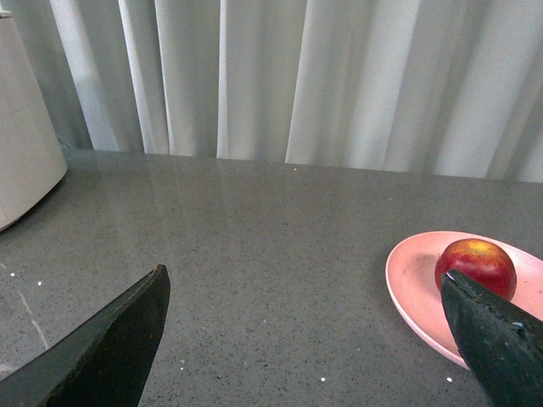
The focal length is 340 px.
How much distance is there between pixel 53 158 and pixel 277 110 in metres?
0.438

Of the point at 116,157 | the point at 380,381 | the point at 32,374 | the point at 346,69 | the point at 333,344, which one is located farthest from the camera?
the point at 116,157

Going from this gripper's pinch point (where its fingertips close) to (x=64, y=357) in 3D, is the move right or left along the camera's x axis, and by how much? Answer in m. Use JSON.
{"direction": "left", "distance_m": 0.049}

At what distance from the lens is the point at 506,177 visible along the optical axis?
69.2 cm

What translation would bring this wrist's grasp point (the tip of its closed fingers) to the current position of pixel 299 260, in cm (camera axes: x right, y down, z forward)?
(3.0, 5.1, 36.6)

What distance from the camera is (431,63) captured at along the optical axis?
23.21 inches

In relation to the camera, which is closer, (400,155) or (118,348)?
(118,348)

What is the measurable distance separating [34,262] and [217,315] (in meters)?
0.285

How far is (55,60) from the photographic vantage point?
71.7cm

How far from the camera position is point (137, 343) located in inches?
3.23

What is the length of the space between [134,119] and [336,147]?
463 millimetres

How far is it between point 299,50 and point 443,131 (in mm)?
322

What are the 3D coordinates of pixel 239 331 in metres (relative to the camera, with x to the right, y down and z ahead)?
(-0.034, 0.134, 0.370)

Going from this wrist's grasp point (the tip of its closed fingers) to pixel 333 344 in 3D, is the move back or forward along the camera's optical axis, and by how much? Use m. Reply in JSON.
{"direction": "forward", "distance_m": 0.253}

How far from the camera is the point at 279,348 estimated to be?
351 millimetres

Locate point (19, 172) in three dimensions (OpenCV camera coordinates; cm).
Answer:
(-39.4, -5.6, 52.6)

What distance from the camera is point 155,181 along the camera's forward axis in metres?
0.678

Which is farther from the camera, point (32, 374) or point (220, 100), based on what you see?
point (220, 100)

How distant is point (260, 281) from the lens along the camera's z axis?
43.3 centimetres

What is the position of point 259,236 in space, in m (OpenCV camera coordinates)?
(-0.018, 0.043, 0.515)

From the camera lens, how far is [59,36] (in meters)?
0.681

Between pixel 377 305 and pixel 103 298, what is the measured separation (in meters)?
0.330

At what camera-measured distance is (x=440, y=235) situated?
47.9 cm

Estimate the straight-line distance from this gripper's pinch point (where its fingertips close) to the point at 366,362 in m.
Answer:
0.284

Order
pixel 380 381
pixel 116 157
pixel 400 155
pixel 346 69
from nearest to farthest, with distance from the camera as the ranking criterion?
pixel 380 381 → pixel 346 69 → pixel 400 155 → pixel 116 157

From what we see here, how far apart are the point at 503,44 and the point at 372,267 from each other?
44.0cm
